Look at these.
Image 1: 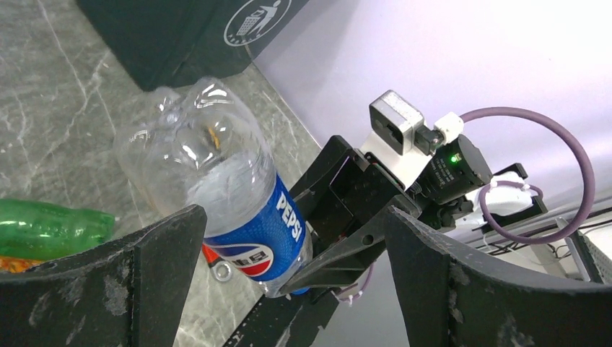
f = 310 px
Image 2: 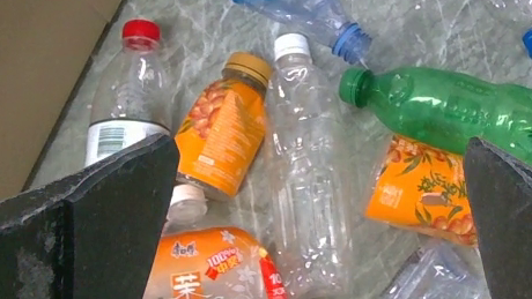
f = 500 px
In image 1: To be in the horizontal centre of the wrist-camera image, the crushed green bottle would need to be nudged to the right.
